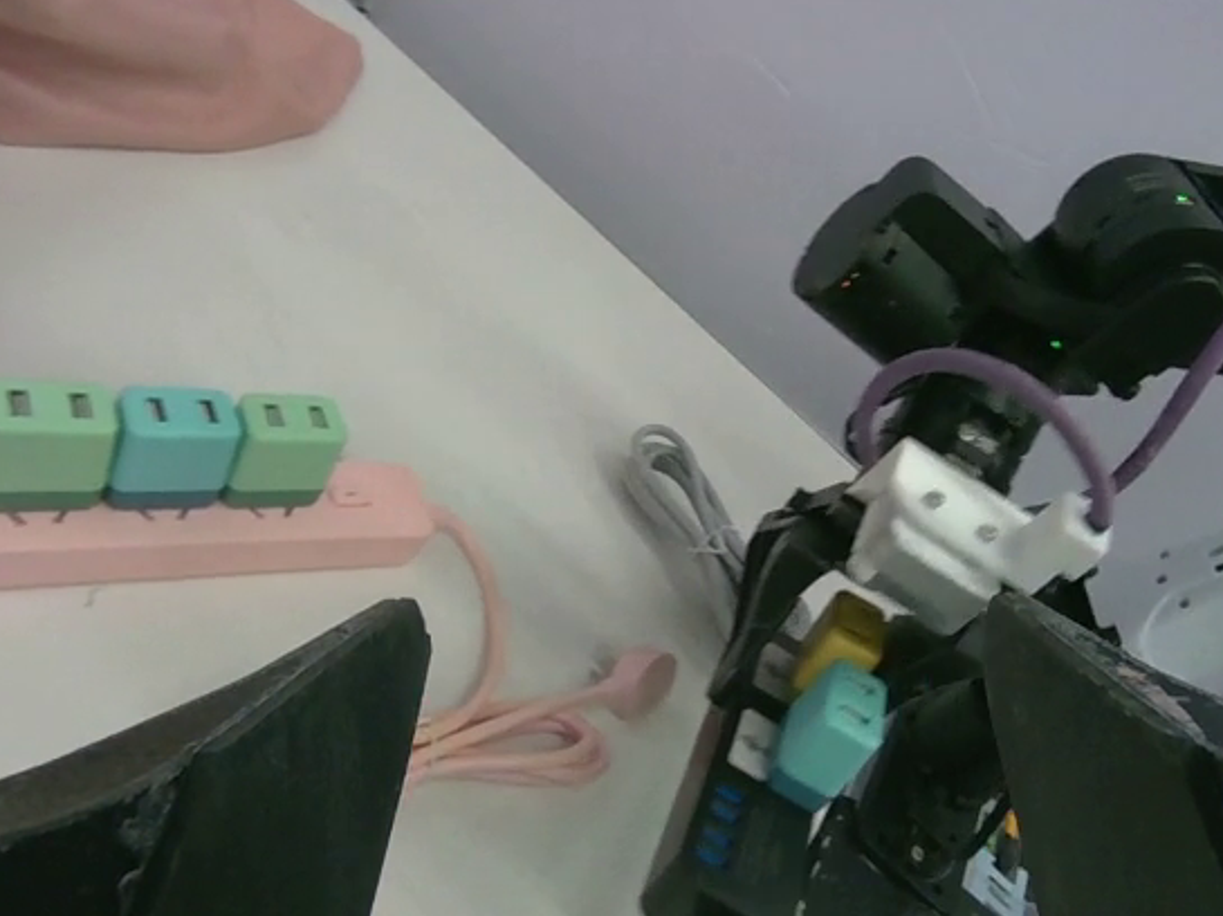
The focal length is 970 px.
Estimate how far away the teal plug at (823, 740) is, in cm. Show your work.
True size ≈ 5.8 cm
Endpoints: (781, 795), (874, 676)
Size in pixels = sqrt((874 - 781)^2 + (795 - 676)^2) = 151 px
Distance = focal length * true size / size in pixels = 970 * 5.8 / 151 = 37.3 cm
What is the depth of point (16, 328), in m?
0.427
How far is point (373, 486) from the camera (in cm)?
44.8
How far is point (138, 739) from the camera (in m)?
0.093
